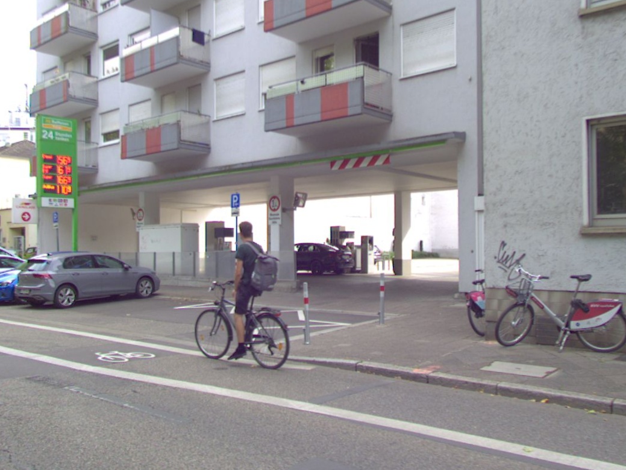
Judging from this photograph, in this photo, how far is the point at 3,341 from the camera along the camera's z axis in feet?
32.7

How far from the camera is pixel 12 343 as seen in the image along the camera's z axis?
998cm

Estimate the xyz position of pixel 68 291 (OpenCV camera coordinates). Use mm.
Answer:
(-6682, 1501, 16185)

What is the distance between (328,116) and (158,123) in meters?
8.02

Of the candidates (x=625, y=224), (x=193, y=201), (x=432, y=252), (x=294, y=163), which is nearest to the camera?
(x=625, y=224)

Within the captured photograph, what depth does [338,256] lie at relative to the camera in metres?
25.7

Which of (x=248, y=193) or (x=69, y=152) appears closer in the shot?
(x=69, y=152)

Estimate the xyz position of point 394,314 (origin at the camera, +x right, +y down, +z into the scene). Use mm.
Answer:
(1768, 1671, 13109)

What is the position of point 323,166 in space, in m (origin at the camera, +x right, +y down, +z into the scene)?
(0.30, -1.99, 18.06)

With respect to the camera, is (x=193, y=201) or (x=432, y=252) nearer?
(x=193, y=201)

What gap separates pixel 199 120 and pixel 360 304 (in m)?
9.67

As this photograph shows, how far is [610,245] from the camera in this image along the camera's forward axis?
8.06 metres

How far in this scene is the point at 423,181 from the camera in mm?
22422

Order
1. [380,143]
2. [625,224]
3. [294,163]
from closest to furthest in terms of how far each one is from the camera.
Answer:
[625,224] → [380,143] → [294,163]

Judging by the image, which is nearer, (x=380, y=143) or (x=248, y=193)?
(x=380, y=143)

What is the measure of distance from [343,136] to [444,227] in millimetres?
44931

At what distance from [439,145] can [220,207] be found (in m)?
20.3

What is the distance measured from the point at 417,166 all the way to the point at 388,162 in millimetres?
2648

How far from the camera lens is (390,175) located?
2056cm

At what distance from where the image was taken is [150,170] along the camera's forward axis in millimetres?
23221

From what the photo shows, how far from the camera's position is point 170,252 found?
23527 millimetres

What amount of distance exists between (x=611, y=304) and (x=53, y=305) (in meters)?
13.5

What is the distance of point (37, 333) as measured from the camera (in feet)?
37.4
